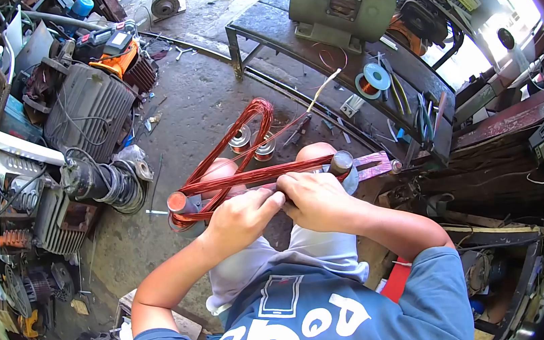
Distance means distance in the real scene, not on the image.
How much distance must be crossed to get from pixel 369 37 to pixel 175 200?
73.0 centimetres

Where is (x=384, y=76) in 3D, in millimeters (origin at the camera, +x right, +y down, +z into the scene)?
(366, -297, 543)

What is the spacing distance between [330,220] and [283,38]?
0.635 metres

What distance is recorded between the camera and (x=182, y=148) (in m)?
0.913

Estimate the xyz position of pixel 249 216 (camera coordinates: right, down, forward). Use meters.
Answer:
(-0.032, 0.065, 0.285)

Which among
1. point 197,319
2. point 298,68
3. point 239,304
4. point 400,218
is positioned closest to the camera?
point 400,218

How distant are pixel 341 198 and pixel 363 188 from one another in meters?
0.713

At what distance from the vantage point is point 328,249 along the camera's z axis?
42.6 cm

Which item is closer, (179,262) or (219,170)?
(179,262)

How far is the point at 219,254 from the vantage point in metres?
0.298

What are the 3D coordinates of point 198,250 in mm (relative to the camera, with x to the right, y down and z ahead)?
(-117, 131, 302)

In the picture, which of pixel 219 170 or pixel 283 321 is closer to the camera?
pixel 283 321

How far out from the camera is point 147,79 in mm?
890

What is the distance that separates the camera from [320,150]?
1.520 ft

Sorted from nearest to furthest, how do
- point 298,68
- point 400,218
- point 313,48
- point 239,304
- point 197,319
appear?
1. point 400,218
2. point 239,304
3. point 313,48
4. point 197,319
5. point 298,68

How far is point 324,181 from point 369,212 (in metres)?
0.087

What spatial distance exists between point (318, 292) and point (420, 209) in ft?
3.286

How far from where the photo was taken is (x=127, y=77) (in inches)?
29.35

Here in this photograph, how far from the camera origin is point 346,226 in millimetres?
277

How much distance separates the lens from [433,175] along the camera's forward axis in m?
0.809

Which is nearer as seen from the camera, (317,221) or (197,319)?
(317,221)

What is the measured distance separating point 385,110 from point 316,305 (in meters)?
0.632

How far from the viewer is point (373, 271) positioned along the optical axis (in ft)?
2.868
